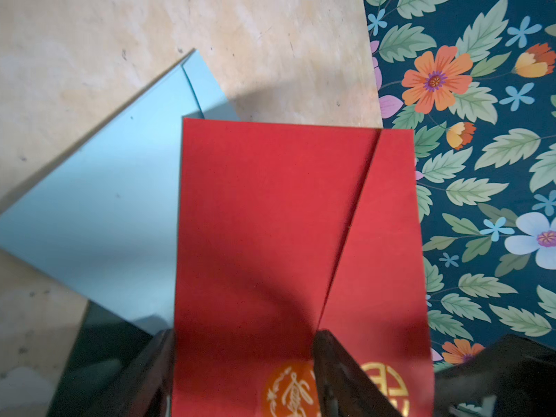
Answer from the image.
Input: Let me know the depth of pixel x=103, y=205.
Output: about 0.075 metres
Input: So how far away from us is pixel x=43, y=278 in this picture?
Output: about 0.063 metres
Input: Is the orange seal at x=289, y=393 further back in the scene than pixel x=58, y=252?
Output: yes
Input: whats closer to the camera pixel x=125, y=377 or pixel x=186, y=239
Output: pixel x=125, y=377
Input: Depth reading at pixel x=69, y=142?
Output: about 0.070 metres
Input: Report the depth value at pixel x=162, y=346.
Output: about 0.075 metres
